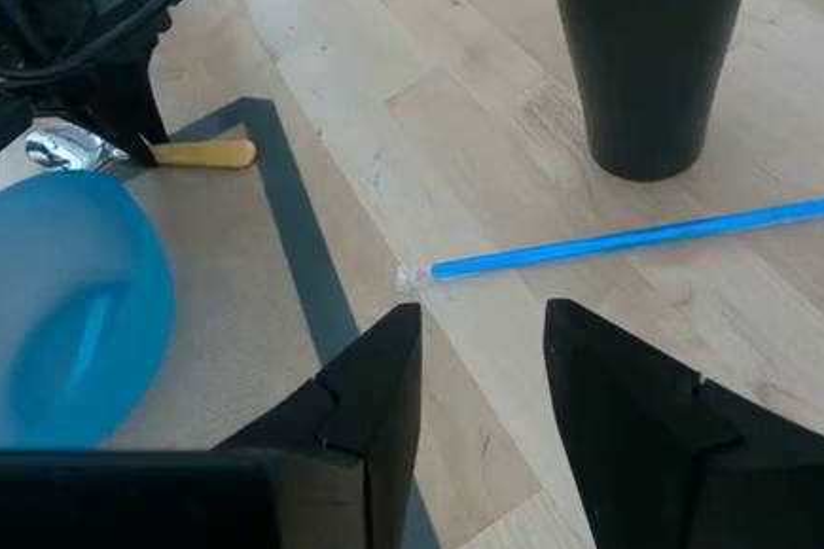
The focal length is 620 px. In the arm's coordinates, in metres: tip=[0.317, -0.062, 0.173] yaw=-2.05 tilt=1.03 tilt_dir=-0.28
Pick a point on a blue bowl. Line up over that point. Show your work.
Blue bowl: pixel (8, 351)
Where the gripper would land: (585, 513)
Offset right in the picture ≈ -0.317 m
Offset up in the picture ≈ 0.100 m
Picture right, in the arm's axes = (cos(yaw), sin(yaw)) = (cos(-2.05), sin(-2.05)) = (-0.461, -0.887)
Picture up, in the arm's axes = (-sin(yaw), cos(yaw)) = (0.887, -0.461)
Move = offset right · picture right + offset up · picture up = -0.317 · (-0.461, -0.887) + 0.100 · (0.887, -0.461) = (0.235, 0.235) m
Target = tip + move = (0.317, -0.062) + (0.235, 0.235) = (0.552, 0.173) m
Length of the move = √(0.235² + 0.235²) = 0.332 m
Lined up before moving (within 0.02 m)? 0.332 ≥ 0.02, so no
